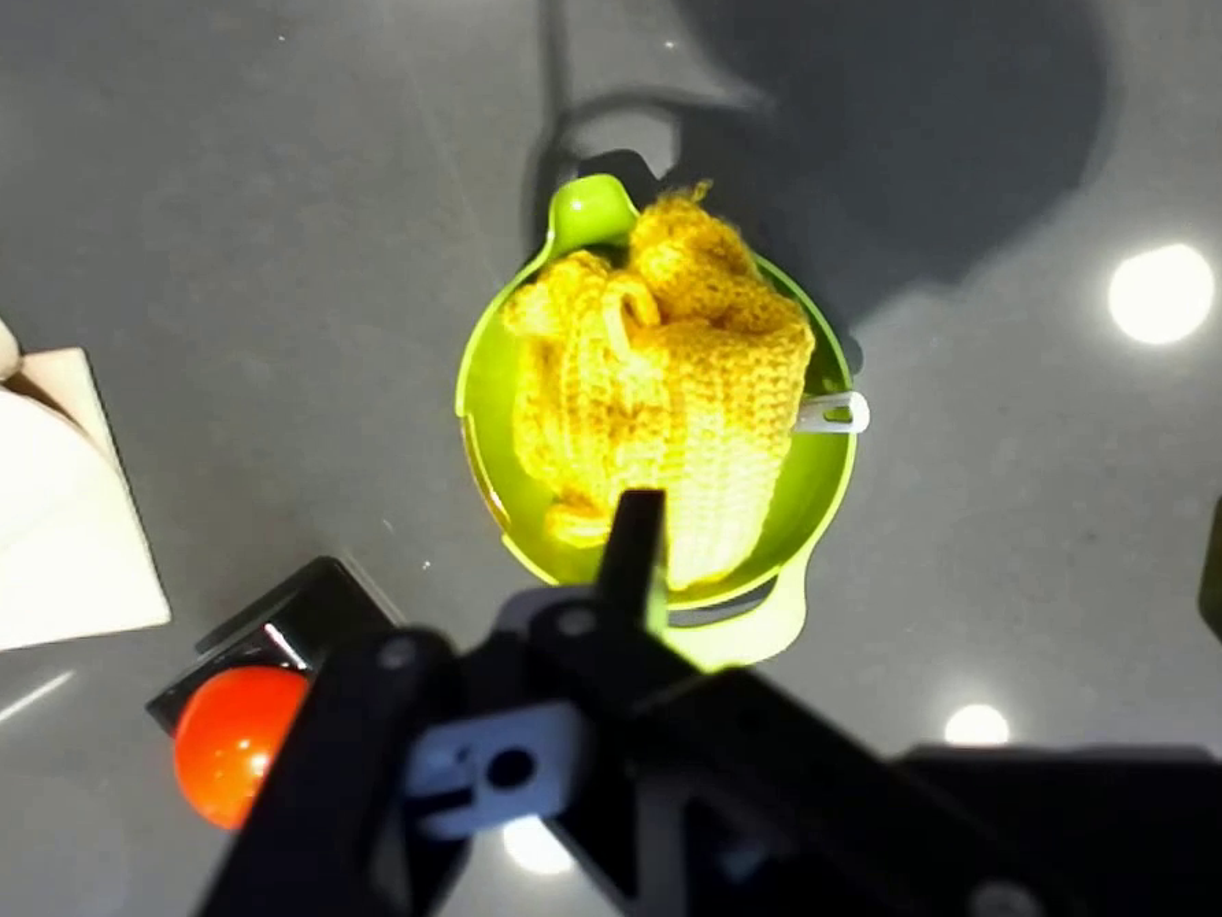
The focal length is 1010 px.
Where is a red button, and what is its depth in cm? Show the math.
Position in the image: (239, 744)
Edge pixels: (193, 807), (262, 666)
Size in pixels = √((262 − 193)² + (807 − 666)²) = 157 px
Physical size ≈ 7.4 cm
Distance = focal length × physical size ÷ size in pixels = 1010 × 7.4 ÷ 157 = 47.6 cm
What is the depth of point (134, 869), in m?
0.625
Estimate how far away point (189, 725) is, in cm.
49.2
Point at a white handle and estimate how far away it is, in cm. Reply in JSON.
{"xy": [837, 414], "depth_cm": 46.6}
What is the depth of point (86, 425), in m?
0.548
